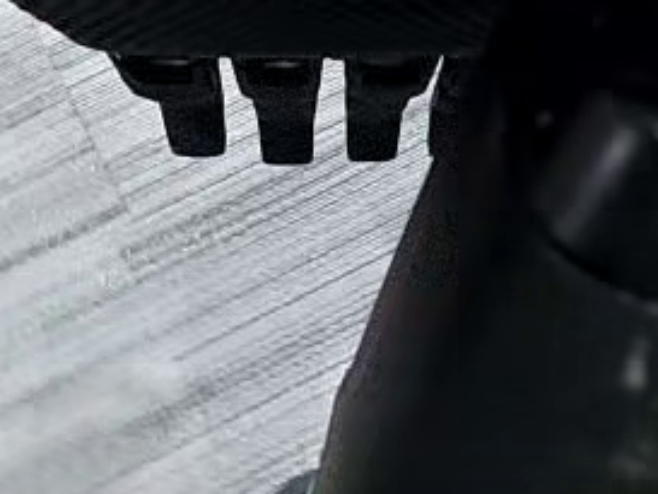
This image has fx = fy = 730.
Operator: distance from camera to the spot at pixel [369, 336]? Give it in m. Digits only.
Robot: 0.079
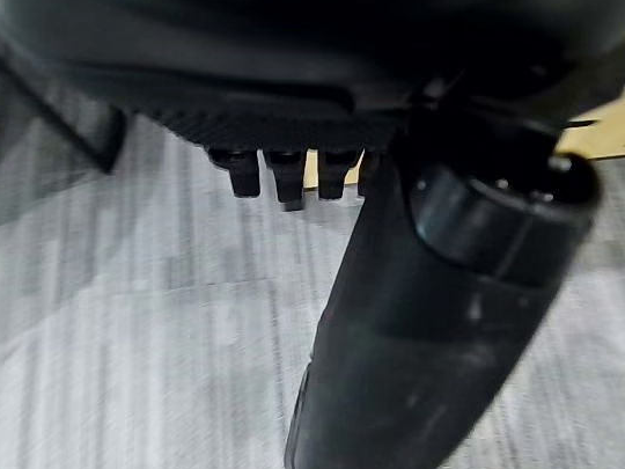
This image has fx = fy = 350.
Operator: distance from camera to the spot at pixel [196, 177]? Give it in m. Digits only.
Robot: 0.695
